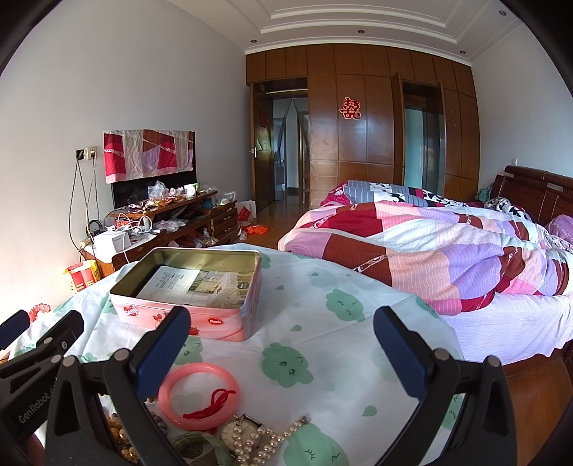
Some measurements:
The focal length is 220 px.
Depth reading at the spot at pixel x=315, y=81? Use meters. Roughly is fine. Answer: 2.5 metres
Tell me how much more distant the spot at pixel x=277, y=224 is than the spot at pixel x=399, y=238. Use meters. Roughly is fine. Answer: 2.2 metres
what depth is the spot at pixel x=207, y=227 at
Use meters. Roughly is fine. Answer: 1.8 metres
